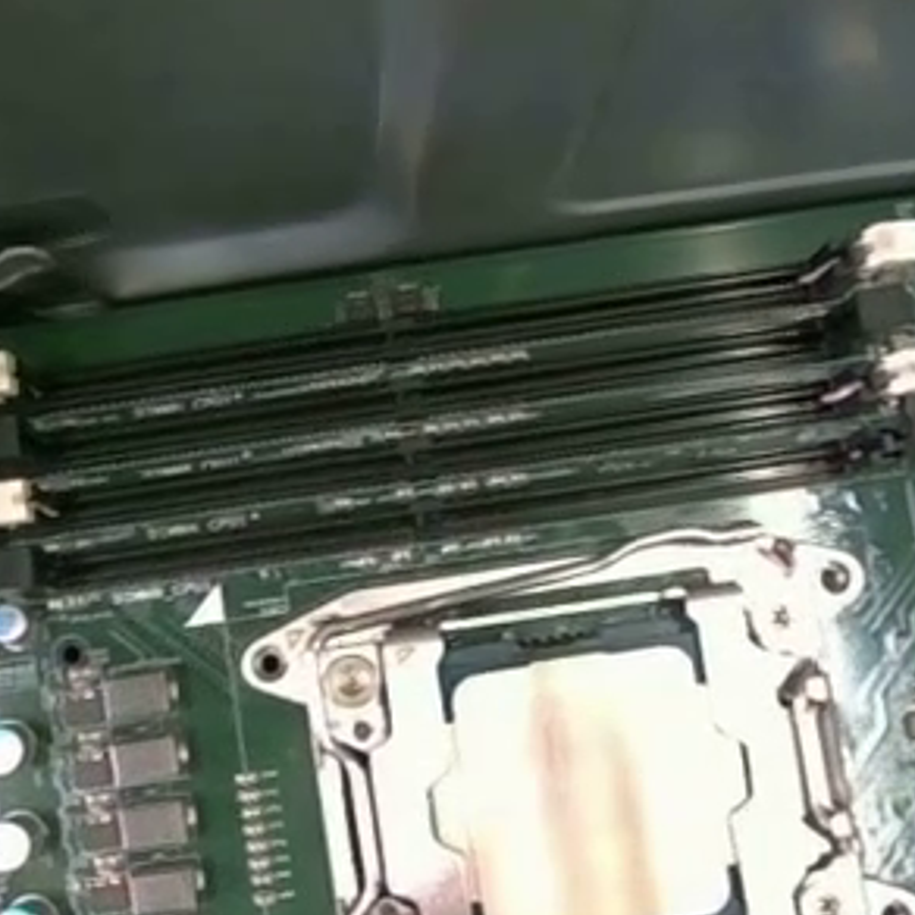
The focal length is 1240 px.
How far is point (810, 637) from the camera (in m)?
0.201
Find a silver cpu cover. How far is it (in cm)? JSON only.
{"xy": [575, 794], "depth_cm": 19.6}
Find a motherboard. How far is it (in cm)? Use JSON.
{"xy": [136, 744], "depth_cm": 19.9}
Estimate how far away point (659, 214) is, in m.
0.207
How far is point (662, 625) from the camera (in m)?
0.200
